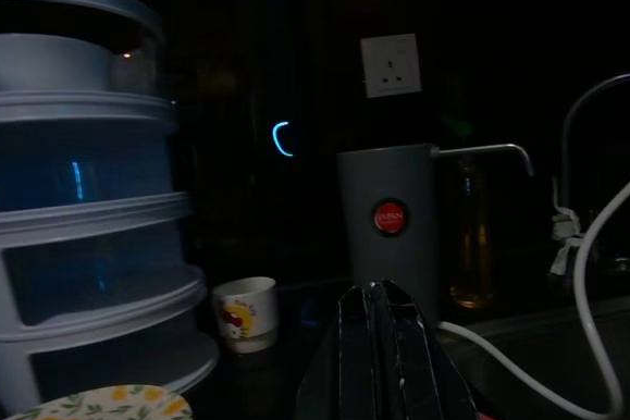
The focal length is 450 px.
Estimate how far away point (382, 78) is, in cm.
64.2
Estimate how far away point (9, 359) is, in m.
0.406
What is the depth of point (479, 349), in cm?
58.4
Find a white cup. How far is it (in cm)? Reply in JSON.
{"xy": [245, 304], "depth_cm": 55.4}
